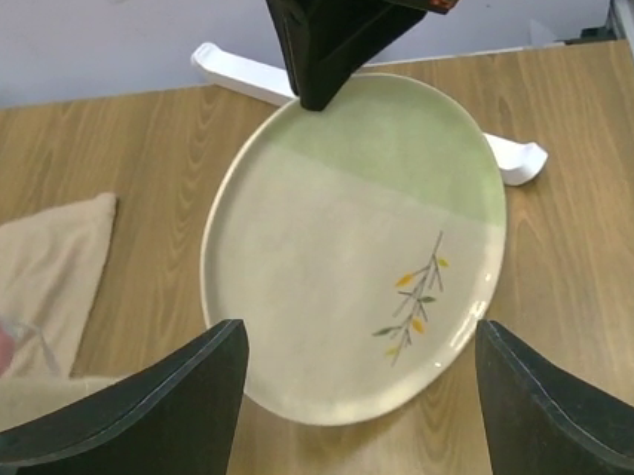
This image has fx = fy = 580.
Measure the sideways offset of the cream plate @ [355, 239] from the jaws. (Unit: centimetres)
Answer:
1.0 centimetres to the left
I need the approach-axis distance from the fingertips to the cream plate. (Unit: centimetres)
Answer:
14.4 centimetres
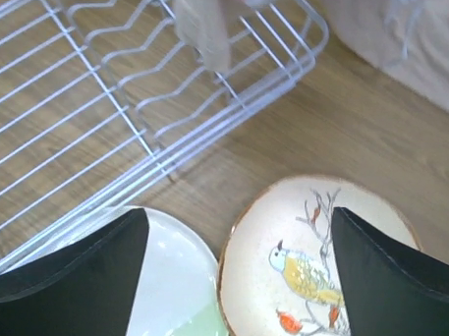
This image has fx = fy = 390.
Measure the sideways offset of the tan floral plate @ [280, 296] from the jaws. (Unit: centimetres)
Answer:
3.3 centimetres to the right
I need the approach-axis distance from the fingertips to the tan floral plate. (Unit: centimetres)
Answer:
6.4 centimetres
